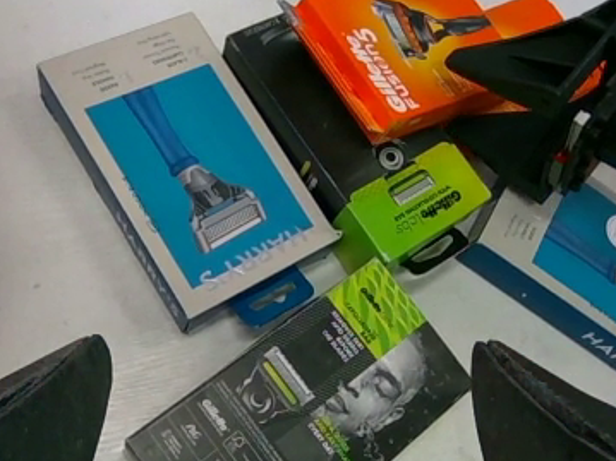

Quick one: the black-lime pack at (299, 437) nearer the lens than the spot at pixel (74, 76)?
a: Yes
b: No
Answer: a
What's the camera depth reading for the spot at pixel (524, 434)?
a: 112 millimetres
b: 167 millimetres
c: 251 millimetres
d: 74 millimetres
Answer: a
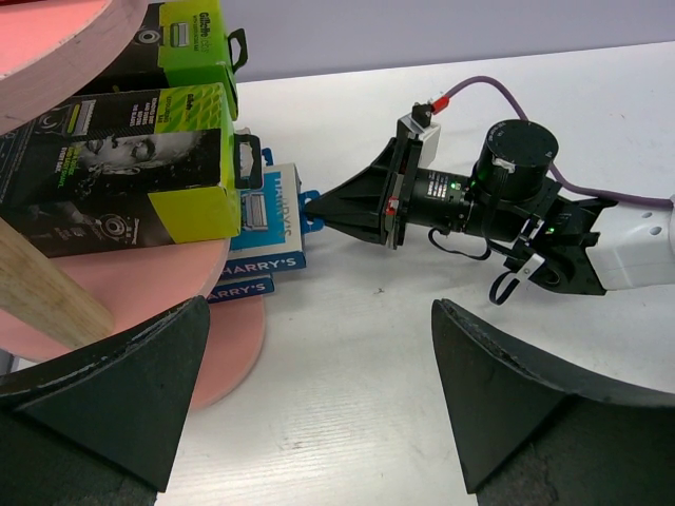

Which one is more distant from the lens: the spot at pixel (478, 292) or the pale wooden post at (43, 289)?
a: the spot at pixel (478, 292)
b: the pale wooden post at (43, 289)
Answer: a
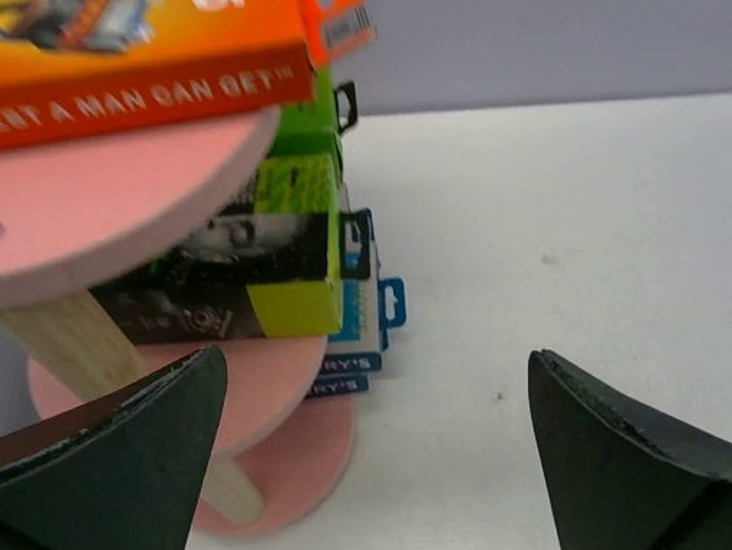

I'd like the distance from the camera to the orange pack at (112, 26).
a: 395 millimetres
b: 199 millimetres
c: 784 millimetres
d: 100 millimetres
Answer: b
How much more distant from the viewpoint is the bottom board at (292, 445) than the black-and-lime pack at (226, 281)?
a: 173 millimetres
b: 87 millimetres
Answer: a
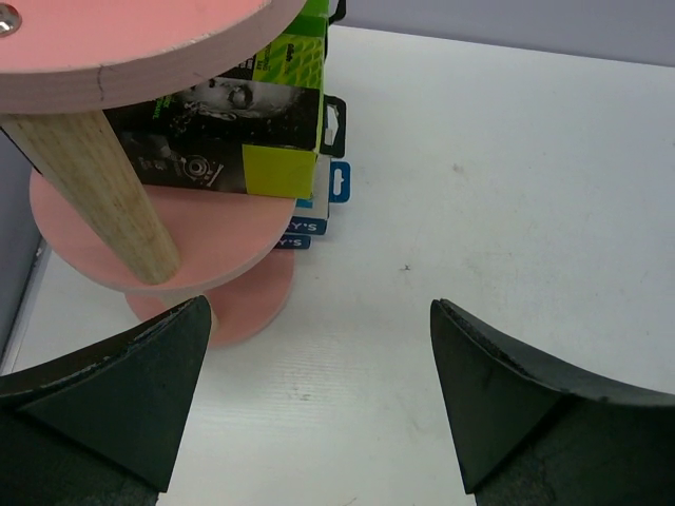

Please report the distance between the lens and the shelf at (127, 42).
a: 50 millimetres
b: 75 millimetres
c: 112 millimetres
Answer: c
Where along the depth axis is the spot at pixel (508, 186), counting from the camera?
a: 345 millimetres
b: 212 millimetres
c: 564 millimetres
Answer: c
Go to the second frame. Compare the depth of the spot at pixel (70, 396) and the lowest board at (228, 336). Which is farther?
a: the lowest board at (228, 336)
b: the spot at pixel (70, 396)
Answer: a
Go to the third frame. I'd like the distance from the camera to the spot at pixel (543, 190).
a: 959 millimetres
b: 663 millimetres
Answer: b
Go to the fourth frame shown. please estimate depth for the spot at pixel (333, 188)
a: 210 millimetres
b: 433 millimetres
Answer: b
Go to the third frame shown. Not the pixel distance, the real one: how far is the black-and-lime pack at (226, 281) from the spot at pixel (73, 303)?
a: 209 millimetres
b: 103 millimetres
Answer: b
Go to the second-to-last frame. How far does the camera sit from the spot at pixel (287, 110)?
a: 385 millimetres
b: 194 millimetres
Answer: a
